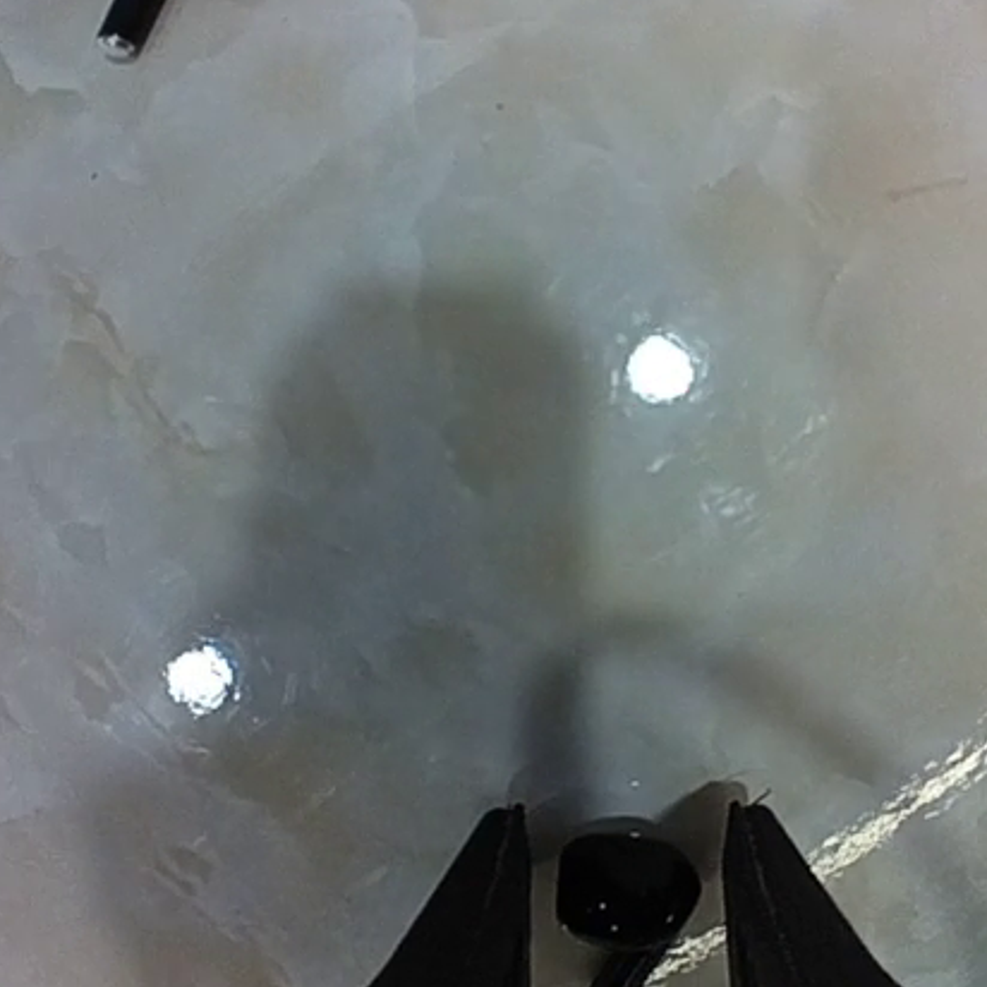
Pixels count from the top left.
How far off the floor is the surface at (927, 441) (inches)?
0.0 inches
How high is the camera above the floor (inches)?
3.8 inches
